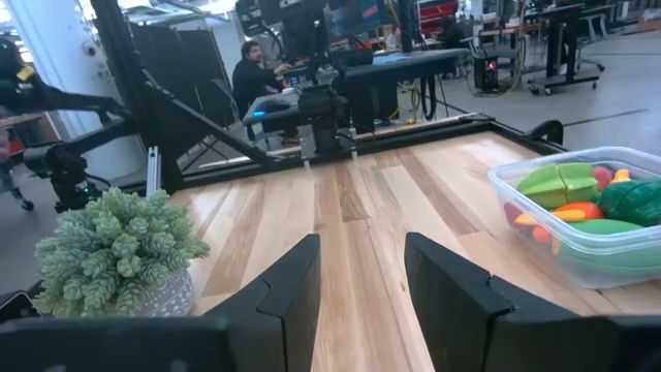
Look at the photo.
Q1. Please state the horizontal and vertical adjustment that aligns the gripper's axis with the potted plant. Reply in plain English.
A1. Go 190 mm to the left and 92 mm down.

